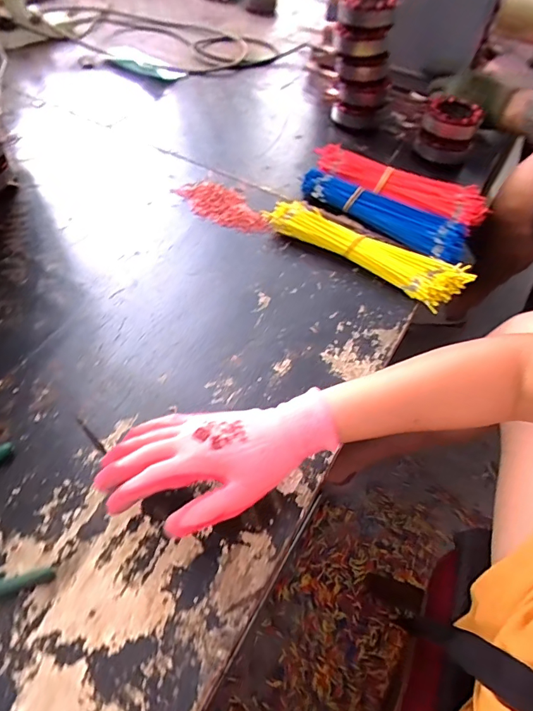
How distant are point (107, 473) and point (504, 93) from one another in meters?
0.841

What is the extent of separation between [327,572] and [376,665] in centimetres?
16.6

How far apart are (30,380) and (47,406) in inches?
1.62

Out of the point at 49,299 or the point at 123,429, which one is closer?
the point at 123,429

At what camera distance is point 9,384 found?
18.45 inches

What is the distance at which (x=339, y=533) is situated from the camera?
3.051 feet

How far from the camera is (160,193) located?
26.47 inches

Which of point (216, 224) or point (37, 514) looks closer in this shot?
point (37, 514)

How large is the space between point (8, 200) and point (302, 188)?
41.9 centimetres

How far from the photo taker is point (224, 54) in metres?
1.014

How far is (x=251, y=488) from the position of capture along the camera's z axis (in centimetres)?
34.9

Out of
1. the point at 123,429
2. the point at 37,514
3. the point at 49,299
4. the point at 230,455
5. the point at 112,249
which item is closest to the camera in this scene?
the point at 230,455

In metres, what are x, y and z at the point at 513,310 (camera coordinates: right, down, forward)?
(0.622, -0.113, 1.153)

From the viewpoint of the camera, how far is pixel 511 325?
1.912 feet

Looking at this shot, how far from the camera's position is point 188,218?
0.643m

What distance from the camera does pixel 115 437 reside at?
0.438 m

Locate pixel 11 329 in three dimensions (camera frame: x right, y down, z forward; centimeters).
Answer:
(-28.6, -2.9, 51.3)

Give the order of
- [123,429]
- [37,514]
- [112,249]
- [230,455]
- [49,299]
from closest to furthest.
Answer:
[230,455] < [37,514] < [123,429] < [49,299] < [112,249]

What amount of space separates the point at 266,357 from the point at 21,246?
14.32 inches

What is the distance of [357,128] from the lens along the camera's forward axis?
0.785m

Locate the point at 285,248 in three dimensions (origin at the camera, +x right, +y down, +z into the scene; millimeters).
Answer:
(25, -143, 611)

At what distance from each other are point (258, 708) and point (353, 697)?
0.159 meters

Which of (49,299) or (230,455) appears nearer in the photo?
(230,455)
